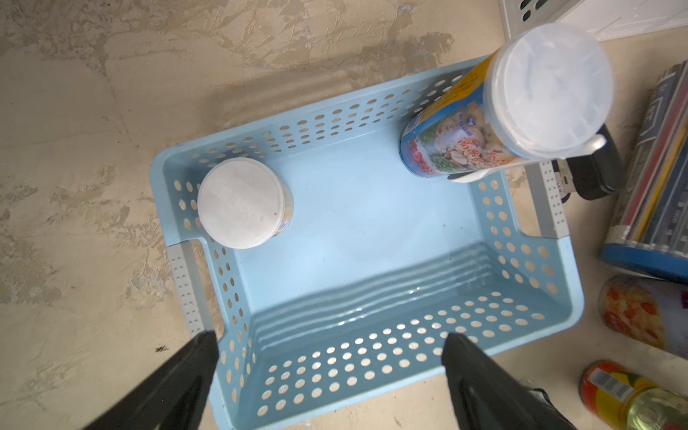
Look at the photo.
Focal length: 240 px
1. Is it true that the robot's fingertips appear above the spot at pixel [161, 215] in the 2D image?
No
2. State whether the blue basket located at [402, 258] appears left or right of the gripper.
Right
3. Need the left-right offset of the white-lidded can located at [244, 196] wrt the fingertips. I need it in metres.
0.068 m left
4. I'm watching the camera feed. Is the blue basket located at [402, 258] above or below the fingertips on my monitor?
Above
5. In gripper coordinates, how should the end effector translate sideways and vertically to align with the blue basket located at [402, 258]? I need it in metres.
0.074 m right / 0.076 m down
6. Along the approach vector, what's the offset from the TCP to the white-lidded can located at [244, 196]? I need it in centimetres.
Approximately 10.4 cm
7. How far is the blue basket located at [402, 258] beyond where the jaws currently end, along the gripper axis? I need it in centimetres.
Approximately 14.9 cm
